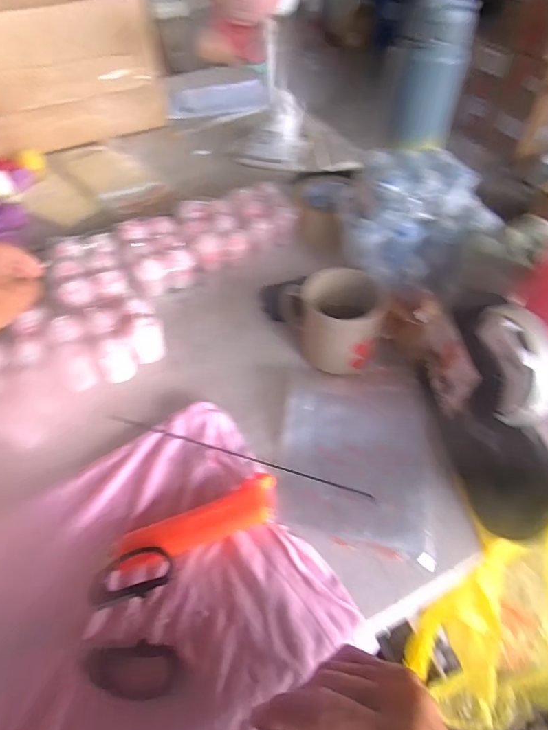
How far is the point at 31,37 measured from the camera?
2.212ft

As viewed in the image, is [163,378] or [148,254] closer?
[163,378]

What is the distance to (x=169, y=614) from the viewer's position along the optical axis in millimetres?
308

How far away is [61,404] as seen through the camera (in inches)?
16.47

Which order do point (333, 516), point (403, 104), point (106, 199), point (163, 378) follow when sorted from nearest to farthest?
point (333, 516)
point (163, 378)
point (403, 104)
point (106, 199)

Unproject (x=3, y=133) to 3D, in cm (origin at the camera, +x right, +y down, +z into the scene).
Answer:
(-48.5, -41.5, 75.5)

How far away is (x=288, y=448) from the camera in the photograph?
1.266 feet

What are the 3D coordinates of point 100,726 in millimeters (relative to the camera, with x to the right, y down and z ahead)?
(-111, 231, 271)

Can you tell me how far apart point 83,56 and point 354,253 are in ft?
2.10

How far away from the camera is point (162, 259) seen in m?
0.51

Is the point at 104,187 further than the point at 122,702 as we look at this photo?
Yes

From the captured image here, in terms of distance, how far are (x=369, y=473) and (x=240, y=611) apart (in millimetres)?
152

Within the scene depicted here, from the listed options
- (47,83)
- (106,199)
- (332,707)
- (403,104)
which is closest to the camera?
(332,707)

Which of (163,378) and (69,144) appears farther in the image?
(69,144)

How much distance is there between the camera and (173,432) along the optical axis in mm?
394

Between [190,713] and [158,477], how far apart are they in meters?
0.17

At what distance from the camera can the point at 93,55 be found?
0.74 m

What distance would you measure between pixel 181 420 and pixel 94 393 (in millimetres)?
104

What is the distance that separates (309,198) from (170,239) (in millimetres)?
216

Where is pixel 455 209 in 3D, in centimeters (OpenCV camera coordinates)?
(19.5, -16.7, 45.2)

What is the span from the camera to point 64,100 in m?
0.76

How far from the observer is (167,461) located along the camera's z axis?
37.8cm

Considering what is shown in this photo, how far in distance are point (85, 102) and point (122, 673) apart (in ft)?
2.90
